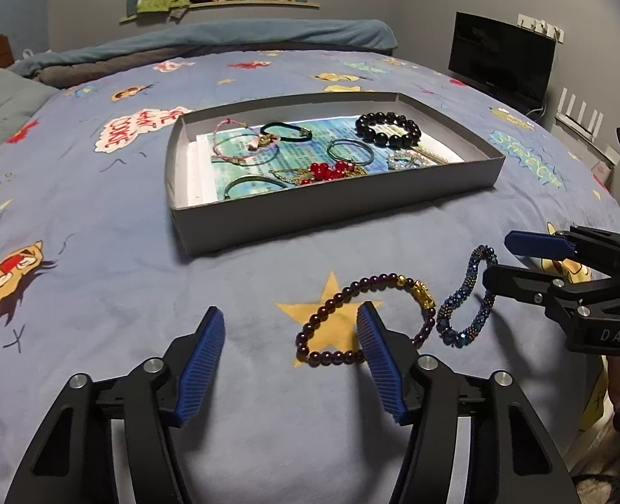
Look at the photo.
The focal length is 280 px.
dist the bed located at (122, 260) to the spot at pixel (309, 78): 536 mm
the spot at pixel (345, 44) z distance from camera: 972 mm
the spot at pixel (205, 91) camera distance: 428 mm
depth at the spot at pixel (163, 235): 168 mm
depth gap the spot at pixel (436, 213) vs the bed located at (122, 260): 44 mm
the spot at pixel (234, 78) camera distance: 501 mm
direct distance the spot at pixel (163, 235)–the spot at pixel (345, 44): 1245 mm
sensor-to-spot at pixel (309, 78) distance: 508 mm
